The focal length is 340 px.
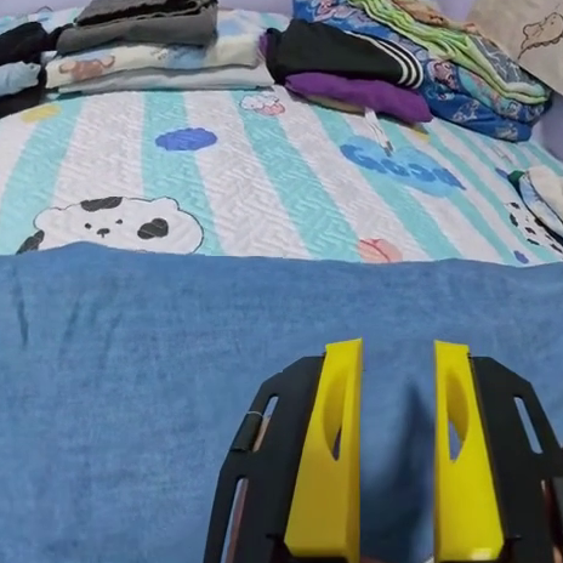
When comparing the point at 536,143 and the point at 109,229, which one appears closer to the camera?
the point at 109,229

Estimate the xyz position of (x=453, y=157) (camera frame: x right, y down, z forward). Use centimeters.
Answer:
(37.3, -30.6, 70.8)

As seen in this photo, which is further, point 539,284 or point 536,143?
point 536,143

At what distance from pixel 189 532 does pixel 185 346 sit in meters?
0.111

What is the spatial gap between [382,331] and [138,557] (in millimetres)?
228

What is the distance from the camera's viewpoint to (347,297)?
27.5cm

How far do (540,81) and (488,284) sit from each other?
1.169 metres

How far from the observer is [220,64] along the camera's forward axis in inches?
22.93

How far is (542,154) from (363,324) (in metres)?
1.231

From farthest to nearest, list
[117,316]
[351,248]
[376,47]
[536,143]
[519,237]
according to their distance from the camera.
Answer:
[536,143]
[376,47]
[519,237]
[351,248]
[117,316]

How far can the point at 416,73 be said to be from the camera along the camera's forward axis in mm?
688

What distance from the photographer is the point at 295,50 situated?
661 millimetres

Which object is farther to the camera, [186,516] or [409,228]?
[409,228]

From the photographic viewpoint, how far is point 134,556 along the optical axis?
140 mm

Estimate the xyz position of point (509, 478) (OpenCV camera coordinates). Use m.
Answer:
(0.049, 0.044, 0.055)

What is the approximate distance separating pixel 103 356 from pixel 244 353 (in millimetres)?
92

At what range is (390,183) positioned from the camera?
51.1 cm

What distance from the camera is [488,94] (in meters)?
0.858

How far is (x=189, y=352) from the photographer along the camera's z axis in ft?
0.725

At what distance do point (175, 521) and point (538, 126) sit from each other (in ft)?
4.949

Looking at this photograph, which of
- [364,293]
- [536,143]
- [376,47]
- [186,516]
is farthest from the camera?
[536,143]

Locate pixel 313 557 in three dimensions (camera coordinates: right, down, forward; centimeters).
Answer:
(0.2, 5.5, 5.5)

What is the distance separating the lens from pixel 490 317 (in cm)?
29.9
